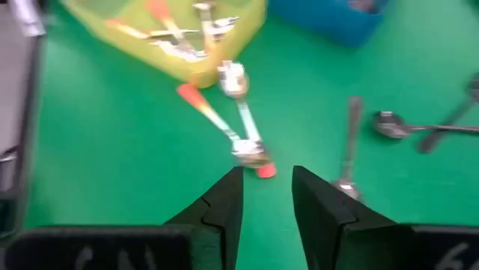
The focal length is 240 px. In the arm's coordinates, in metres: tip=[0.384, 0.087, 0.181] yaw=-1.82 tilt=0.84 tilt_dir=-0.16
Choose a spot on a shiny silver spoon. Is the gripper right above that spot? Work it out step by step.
Shiny silver spoon: at (390, 126)
Going straight down, the gripper lands at: (268, 227)
Gap right in the picture ≈ 0.152 m
Gap up in the picture ≈ 0.112 m
Picture right, in the arm's axes = (cos(yaw), sin(yaw)) = (cos(-1.82), sin(-1.82)) = (-0.247, -0.969)
Picture up, in the arm's axes = (-sin(yaw), cos(yaw)) = (0.969, -0.247)
Move = gap right × picture right + gap up × picture up = 0.152 × (-0.247, -0.969) + 0.112 × (0.969, -0.247) = (0.071, -0.175) m
New position = tip + move = (0.384, 0.087) + (0.071, -0.175) = (0.455, -0.088) m
Distance to move = √(0.071² + (-0.175)²) = 0.189 m
Lined up (within 0.02 m)? 0.189 ≥ 0.02, so no
